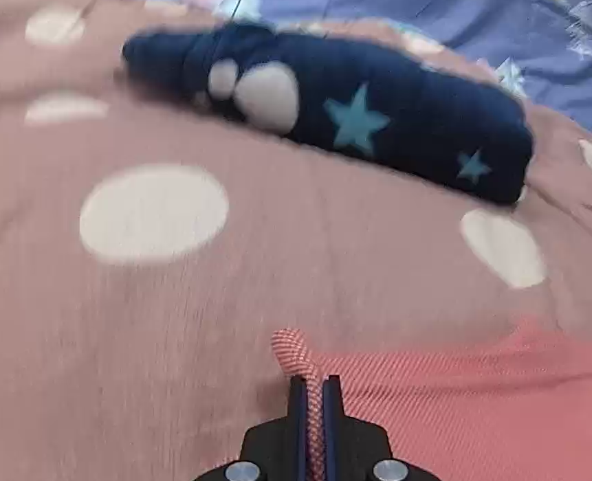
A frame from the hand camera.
Determine whether the polka-dot cover at (47, 317) is located at a distance greater than 30 centimeters from the camera. Answer yes or no.
Answer:
No
Report the depth value at the pink garment at (563, 454). [centimetres] Reply in plain English.
Answer:
13.0 centimeters or so.
What depth does the camera see point (428, 477) at (centimetres)? Reply in plain English.
Answer:
The depth is 7.0 centimeters.
Compute the norm of the vector from the polka-dot cover at (47, 317) to the pink garment at (563, 454). [centimetres] Reply in plain English.
Answer:
My estimate is 21.0 centimeters.
What depth does the camera see point (334, 128) at (centimetres)? Reply in plain English.
Answer:
About 33.1 centimeters from the camera.
